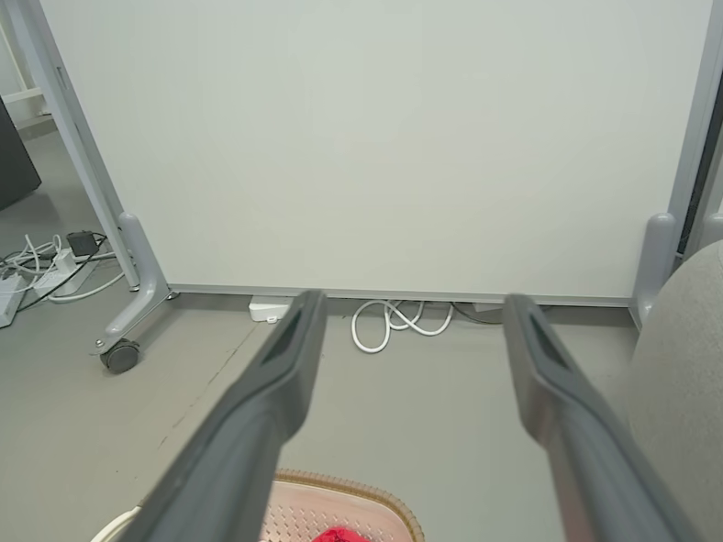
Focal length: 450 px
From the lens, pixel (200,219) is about 89.6 centimeters away.
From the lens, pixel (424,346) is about 83.9 centimeters away.
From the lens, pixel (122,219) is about 93.7 centimeters away.
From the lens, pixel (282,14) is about 65.6 centimeters away.
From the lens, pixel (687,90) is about 55.3 centimeters away.
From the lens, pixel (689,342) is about 35.3 centimeters away.
